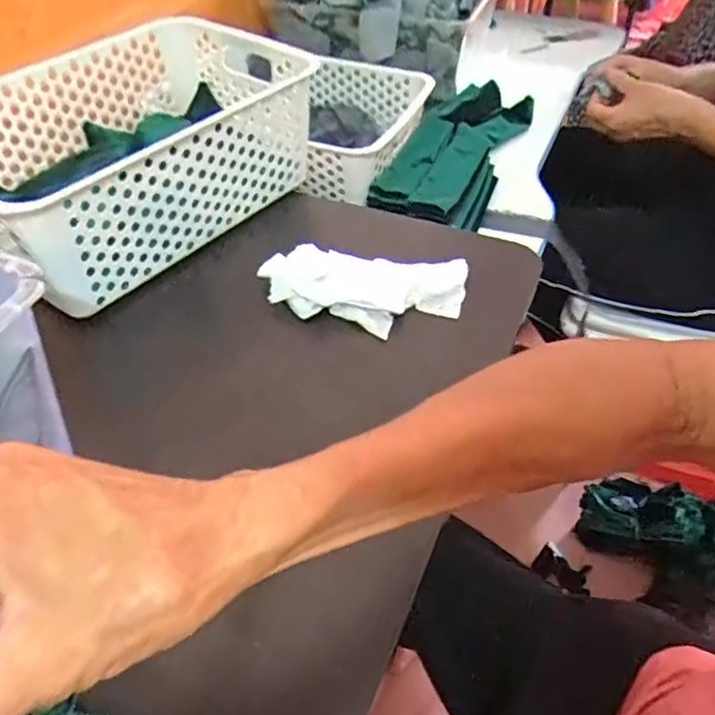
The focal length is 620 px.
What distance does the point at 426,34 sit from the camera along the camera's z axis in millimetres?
870

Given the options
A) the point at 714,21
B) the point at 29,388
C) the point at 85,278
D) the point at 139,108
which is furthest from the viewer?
the point at 714,21

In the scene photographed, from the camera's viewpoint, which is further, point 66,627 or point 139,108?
point 139,108

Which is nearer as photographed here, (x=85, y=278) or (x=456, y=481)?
(x=456, y=481)

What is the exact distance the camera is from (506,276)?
22.35 inches

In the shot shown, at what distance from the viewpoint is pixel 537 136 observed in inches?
41.68

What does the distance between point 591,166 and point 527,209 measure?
0.426 metres

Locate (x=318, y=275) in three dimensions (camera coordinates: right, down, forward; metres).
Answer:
(-0.031, -0.065, 0.488)

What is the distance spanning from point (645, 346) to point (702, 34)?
47.04 inches

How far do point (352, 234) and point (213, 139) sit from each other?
0.545 ft

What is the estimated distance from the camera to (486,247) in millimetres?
558

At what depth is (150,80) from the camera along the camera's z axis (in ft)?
2.110

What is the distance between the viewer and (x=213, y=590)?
0.594 ft

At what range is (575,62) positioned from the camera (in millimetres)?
1256

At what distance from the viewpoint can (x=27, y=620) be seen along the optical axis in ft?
0.555

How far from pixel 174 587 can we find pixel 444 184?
61.6 cm

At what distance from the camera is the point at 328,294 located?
18.78 inches

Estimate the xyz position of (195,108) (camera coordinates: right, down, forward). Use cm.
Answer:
(-17.6, -27.2, 67.6)

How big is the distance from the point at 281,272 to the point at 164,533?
1.108 ft

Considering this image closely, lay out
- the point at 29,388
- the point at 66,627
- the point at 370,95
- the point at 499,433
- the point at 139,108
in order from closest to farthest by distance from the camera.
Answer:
the point at 66,627, the point at 499,433, the point at 29,388, the point at 139,108, the point at 370,95

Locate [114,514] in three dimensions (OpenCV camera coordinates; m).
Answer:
(-0.070, 0.045, 0.177)

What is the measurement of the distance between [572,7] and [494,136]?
939mm
